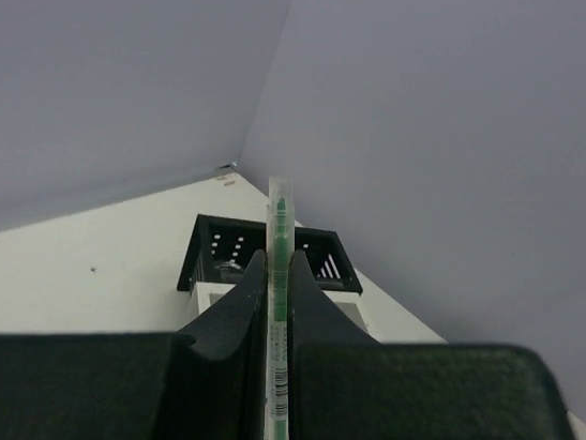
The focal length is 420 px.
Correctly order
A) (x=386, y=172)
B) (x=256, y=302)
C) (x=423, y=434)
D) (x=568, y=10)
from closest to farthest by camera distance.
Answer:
(x=423, y=434) → (x=256, y=302) → (x=568, y=10) → (x=386, y=172)

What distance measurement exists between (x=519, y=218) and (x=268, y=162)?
0.48 m

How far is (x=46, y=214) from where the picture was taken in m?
0.59

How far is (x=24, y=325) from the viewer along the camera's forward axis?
1.478 feet

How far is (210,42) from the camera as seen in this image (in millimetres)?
654

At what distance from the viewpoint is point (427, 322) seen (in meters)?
0.73

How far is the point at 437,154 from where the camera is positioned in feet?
2.14

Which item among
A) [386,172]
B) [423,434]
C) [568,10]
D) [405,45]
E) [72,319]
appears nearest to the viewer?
[423,434]

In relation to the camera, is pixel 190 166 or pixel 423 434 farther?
pixel 190 166

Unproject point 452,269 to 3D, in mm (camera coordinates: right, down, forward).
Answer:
(264, 81, 684)

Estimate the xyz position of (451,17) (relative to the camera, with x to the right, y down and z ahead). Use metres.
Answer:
(0.230, -0.293, 0.590)

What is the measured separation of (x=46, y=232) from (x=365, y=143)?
0.51 metres

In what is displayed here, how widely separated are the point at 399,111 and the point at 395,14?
0.487ft

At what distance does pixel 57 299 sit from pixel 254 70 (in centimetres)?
50.9

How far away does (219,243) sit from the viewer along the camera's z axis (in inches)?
20.19

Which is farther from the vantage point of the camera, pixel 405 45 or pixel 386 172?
pixel 386 172

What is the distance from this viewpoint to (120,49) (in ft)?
1.80

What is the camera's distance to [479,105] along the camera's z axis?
0.60 m

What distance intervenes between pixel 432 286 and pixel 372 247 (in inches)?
4.92

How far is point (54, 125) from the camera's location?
549mm

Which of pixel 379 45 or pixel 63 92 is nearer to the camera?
pixel 63 92

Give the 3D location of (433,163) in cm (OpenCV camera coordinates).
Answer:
(22.4, -9.1, 66.0)

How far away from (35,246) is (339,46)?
21.77 inches
